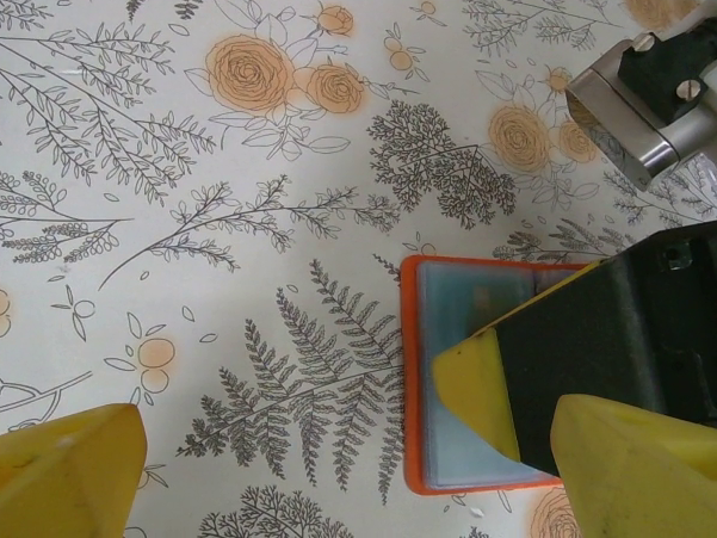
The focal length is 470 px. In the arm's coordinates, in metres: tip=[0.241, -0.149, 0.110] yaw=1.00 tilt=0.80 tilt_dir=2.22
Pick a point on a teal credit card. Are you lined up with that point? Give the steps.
Teal credit card: pixel (461, 296)
Spot straight below the gripper: (264, 407)
Offset right in the image ≈ 0.083 m
Offset up in the image ≈ 0.046 m
Image right, in the arm's axes = (cos(yaw), sin(yaw)) = (cos(1.00), sin(1.00)) = (0.540, 0.841)
Image up, in the arm's axes = (-sin(yaw), cos(yaw)) = (-0.841, 0.540)
Move = offset right × image right + offset up × image up = 0.083 × (0.540, 0.841) + 0.046 × (-0.841, 0.540) = (0.006, 0.095) m
Goal = tip + move = (0.241, -0.149) + (0.006, 0.095) = (0.247, -0.054) m
Length of the move = √(0.006² + 0.095²) = 0.095 m
Lined up (within 0.02 m)? 0.095 ≥ 0.02, so no
